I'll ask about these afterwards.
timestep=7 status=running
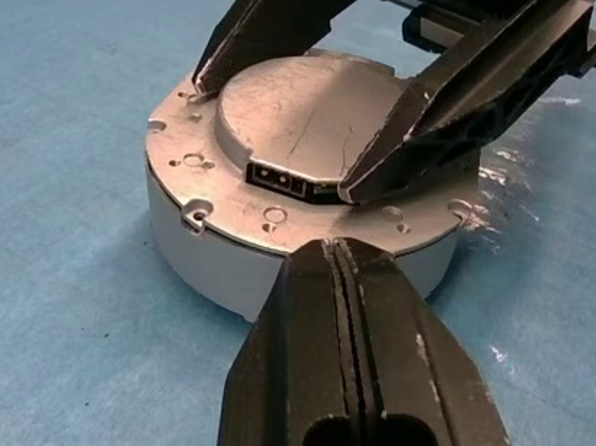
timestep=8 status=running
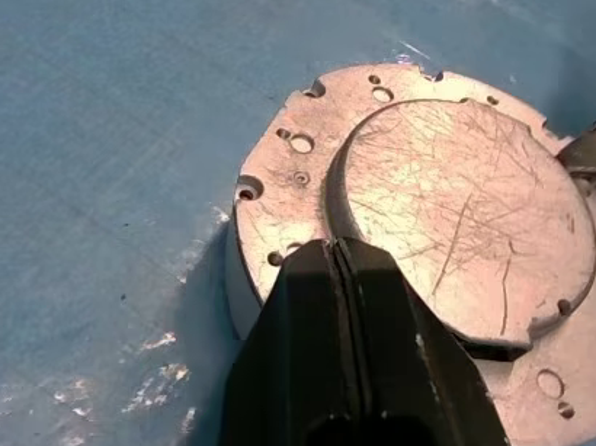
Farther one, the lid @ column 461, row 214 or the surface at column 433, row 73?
the surface at column 433, row 73
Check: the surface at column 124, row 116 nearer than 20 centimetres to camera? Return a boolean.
true
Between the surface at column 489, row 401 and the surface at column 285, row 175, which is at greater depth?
the surface at column 285, row 175
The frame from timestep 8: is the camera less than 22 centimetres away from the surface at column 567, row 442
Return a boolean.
true
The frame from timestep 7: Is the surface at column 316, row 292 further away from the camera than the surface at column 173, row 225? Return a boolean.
false
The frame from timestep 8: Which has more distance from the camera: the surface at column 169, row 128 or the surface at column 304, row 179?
the surface at column 169, row 128
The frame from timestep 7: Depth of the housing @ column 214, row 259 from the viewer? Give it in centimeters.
about 12.9 centimetres
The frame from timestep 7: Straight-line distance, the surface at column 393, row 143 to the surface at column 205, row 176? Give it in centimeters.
about 4.5 centimetres
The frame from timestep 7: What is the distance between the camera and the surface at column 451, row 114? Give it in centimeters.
about 11.8 centimetres
